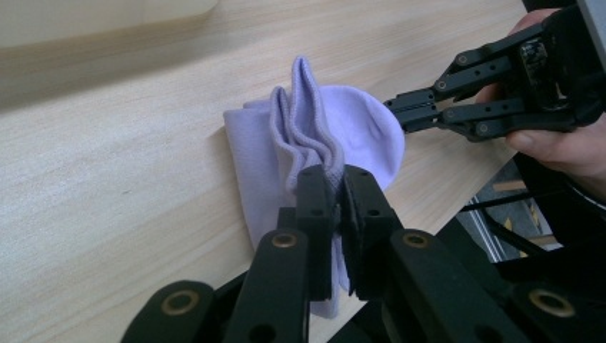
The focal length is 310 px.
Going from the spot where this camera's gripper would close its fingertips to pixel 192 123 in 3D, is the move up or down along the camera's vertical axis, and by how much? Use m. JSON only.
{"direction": "up", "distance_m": 0.032}

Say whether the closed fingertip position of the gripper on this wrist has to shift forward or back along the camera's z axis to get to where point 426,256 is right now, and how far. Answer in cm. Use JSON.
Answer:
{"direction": "back", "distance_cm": 4.9}

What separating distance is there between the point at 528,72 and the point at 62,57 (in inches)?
9.92

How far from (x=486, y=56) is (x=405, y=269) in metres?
0.192

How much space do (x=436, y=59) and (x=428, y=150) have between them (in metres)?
0.097

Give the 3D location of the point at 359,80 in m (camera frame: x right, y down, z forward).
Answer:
(0.043, -0.067, 0.231)

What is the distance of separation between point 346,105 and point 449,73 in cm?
7.4

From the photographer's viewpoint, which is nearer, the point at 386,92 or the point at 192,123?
the point at 192,123

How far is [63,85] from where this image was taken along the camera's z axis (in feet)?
0.458

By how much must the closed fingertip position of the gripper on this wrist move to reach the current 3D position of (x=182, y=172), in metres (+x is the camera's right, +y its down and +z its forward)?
(-0.071, -0.006, 0.044)

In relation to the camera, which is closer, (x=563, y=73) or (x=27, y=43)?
(x=27, y=43)

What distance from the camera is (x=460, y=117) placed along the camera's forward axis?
0.194 metres

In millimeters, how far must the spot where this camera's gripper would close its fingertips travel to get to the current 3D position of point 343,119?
97

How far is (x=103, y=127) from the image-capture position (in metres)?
0.144

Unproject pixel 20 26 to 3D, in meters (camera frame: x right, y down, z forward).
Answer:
(-0.113, -0.058, 0.124)

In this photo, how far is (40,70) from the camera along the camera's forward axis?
0.137 metres

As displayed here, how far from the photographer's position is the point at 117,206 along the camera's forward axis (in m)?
0.140

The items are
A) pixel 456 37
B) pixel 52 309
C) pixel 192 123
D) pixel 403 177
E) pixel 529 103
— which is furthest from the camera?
pixel 456 37

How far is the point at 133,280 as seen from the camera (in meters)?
0.136

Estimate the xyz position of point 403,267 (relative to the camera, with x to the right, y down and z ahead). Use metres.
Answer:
(0.021, 0.020, 0.062)

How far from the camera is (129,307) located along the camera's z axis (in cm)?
13.4

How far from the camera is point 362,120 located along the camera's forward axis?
0.657 ft

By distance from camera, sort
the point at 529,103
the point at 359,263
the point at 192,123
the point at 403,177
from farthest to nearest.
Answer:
the point at 403,177 → the point at 529,103 → the point at 192,123 → the point at 359,263

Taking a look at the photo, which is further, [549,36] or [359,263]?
[549,36]

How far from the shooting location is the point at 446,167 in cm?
25.9

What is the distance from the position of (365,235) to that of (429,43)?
27.1 cm

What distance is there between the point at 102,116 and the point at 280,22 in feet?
0.414
